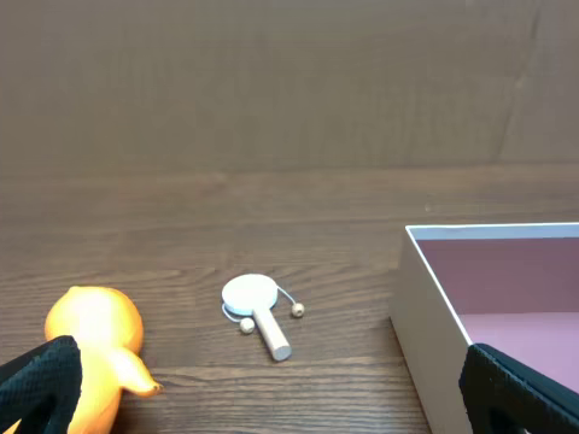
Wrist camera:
Distance of point (132, 374) relative to point (399, 320)? Reply in plain English. Taking depth into account, point (399, 320) and point (132, 374) are 20.4 centimetres apart.
How far does point (449, 104) lie from the point of view of this shot? Reply in plain English. The distance between the lens and point (449, 104) is 58.5 centimetres.
How far off is point (98, 181) from point (334, 405)? Reply in plain English. The distance from point (334, 405) to point (98, 181) is 48.4 centimetres.
what depth is point (65, 309) at
Reply in plain English. The depth of point (65, 309) is 25.9 centimetres.
How far into the scene is point (98, 181), counting from the camera? Reply in plain English. The distance between the camera and point (98, 181) comes out to 58.1 centimetres.
In terms of depth, which comes first from the camera: point (334, 405) or point (132, 374)? Reply in plain English. In the comparison between point (334, 405) and point (132, 374), the closer to the camera is point (132, 374).
Distance of point (399, 320) from the lens? Reply in plain English. In this image, the depth of point (399, 320) is roughly 31.9 centimetres.
From the camera, how far is point (432, 377)? Reply in plain English. In camera coordinates, point (432, 377) has a depth of 25.7 centimetres.
